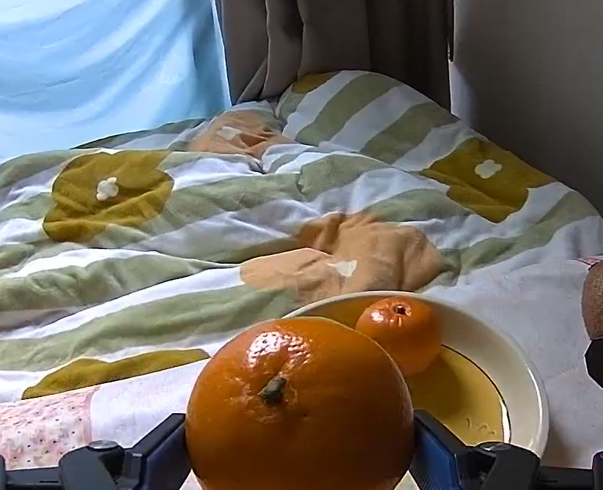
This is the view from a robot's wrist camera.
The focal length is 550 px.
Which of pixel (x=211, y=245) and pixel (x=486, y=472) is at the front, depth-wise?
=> It's pixel (x=486, y=472).
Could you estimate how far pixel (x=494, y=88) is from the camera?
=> It's roughly 1.311m from the lens.
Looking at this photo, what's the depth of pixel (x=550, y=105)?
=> Pixel (x=550, y=105) sits about 1.130m away.
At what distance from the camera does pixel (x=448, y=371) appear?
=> Its depth is about 0.364m.
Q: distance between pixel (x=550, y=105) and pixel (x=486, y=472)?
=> Just about 1.217m.
